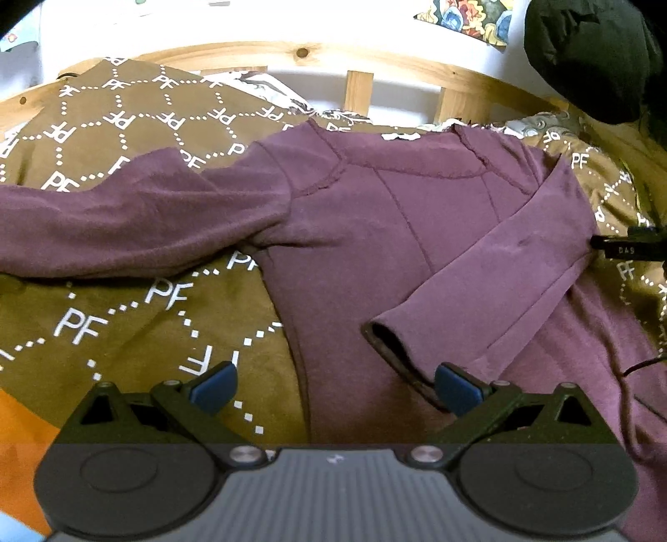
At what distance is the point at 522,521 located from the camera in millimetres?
34

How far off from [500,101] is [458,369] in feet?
2.059

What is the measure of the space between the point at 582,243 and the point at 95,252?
1.535 ft

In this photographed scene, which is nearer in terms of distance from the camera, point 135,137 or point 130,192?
point 130,192

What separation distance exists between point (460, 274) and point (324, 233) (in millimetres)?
116

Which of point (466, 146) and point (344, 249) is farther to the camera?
point (466, 146)

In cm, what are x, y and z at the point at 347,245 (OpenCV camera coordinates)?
(0.8, -3.5, 24.8)

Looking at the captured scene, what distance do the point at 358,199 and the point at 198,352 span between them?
0.199m

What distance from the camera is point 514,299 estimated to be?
0.223 metres

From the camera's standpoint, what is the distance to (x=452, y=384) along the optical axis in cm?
11.7

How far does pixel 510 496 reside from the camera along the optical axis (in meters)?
0.040

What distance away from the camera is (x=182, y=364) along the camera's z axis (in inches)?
6.24

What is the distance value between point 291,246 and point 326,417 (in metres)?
0.140

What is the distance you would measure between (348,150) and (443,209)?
131 mm

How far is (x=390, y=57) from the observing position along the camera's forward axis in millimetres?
426

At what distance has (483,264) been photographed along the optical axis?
0.251 meters

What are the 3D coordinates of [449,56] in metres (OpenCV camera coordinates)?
(0.230, -0.480, 0.471)

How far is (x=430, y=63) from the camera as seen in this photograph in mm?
436

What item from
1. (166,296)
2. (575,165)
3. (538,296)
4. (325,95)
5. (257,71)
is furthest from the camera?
(325,95)

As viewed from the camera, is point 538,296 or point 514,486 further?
point 538,296

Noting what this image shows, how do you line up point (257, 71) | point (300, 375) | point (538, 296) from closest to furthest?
point (300, 375) → point (538, 296) → point (257, 71)

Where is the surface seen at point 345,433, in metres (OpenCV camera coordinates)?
(0.004, 0.072, 0.144)

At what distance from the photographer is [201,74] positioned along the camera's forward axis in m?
0.393
